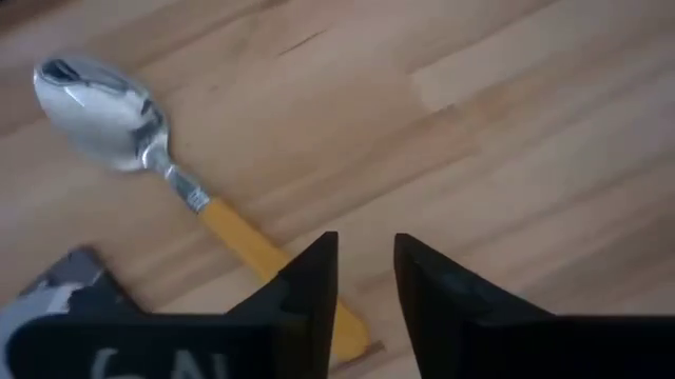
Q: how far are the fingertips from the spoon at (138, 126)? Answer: 5.0 in.
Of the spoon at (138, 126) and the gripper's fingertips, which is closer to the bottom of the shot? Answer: The gripper's fingertips.
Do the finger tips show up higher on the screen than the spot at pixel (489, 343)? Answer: Yes.
